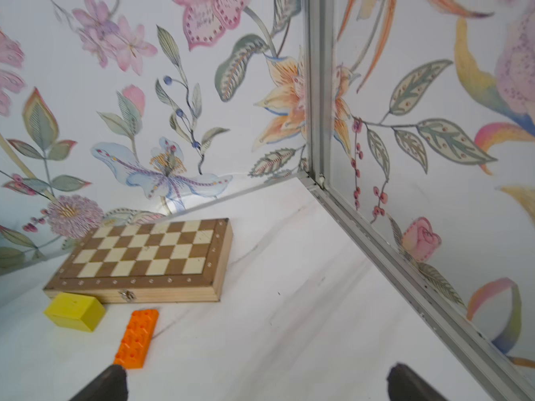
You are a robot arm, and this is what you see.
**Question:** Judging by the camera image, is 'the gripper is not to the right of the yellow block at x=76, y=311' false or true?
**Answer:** False.

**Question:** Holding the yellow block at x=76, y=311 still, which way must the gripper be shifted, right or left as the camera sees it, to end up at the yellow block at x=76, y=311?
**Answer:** Left.

